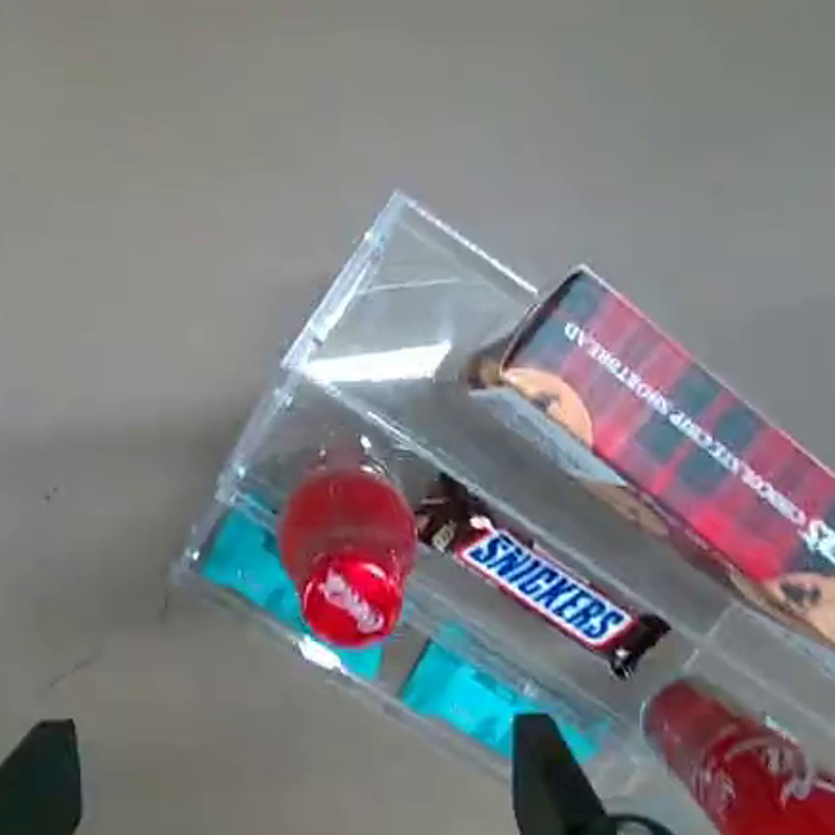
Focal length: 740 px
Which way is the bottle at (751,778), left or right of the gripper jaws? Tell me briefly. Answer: Right, I think.
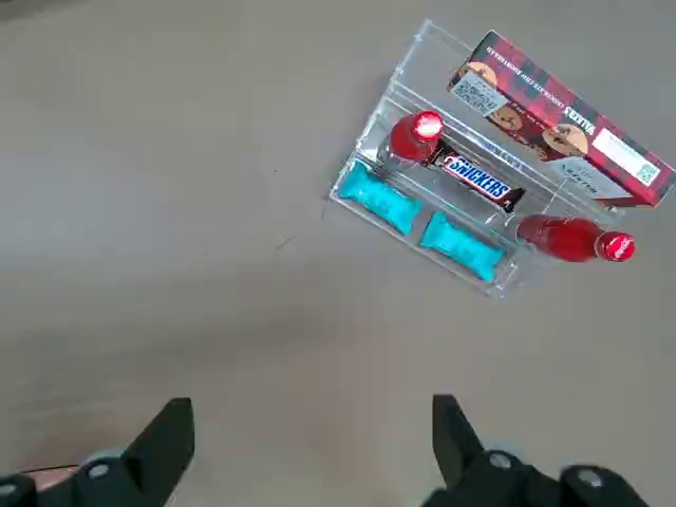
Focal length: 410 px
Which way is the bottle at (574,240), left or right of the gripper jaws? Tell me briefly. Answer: Right, I think.
